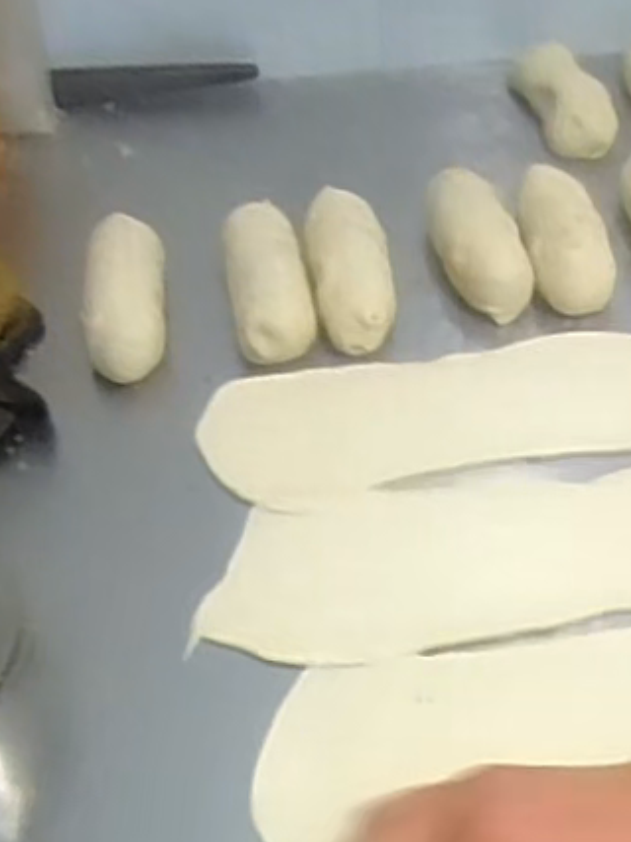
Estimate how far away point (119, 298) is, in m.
0.643
